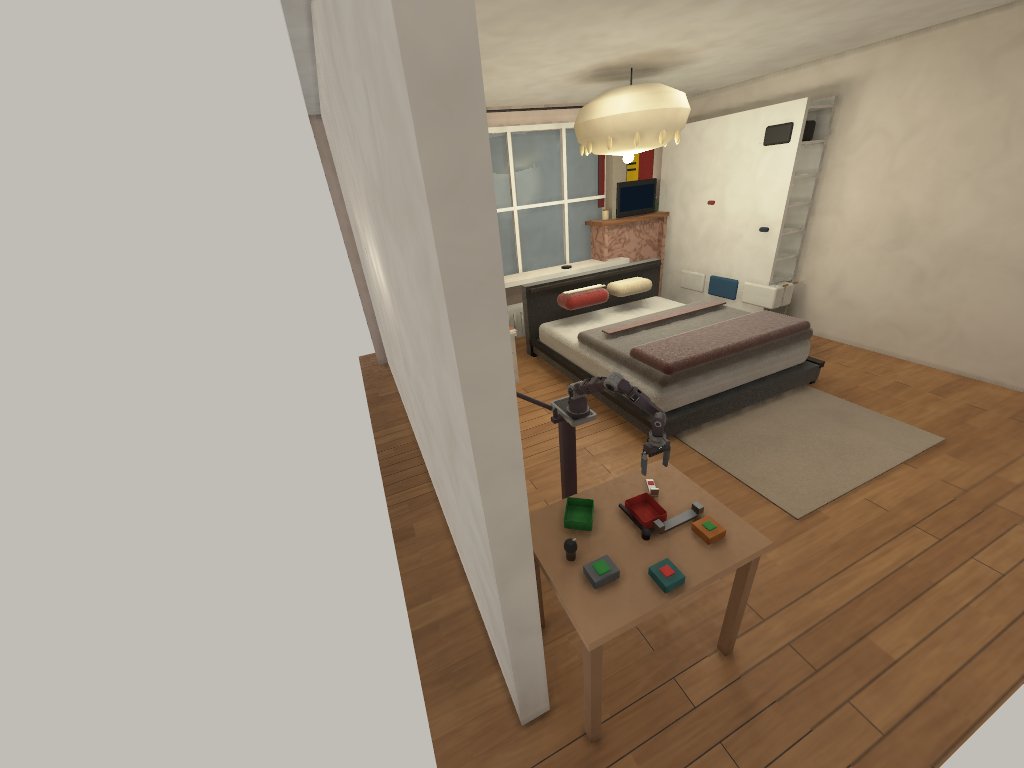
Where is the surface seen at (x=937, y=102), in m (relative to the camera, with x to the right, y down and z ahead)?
(3.852, -2.548, 3.494)

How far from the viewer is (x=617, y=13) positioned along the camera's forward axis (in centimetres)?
238.4

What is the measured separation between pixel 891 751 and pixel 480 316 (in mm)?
2332

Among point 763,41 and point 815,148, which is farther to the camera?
point 815,148

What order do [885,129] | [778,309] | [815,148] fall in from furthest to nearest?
[778,309] > [815,148] > [885,129]

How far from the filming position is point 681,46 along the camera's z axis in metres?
3.201

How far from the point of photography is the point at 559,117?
17.009 ft

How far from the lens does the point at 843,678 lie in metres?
1.745

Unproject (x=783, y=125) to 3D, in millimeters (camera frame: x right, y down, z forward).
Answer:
(2972, -2830, 4226)

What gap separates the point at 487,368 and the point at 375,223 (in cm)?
125.1

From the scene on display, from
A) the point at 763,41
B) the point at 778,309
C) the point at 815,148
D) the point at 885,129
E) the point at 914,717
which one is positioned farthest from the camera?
the point at 778,309

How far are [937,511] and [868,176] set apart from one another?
3.559 metres

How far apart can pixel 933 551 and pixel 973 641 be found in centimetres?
54.8

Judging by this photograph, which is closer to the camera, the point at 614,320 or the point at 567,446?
the point at 567,446

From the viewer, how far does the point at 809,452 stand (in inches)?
119.89

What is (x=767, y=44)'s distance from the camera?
134.71 inches

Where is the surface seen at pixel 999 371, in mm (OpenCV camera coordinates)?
(4522, -116, 3581)

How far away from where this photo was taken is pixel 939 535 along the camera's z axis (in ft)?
7.615

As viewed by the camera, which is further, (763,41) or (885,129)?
(885,129)

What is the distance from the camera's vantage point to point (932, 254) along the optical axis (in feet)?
12.414

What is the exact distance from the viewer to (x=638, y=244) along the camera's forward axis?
6.114m

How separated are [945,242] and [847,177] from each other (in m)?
1.163

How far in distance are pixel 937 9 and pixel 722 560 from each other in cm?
460.1
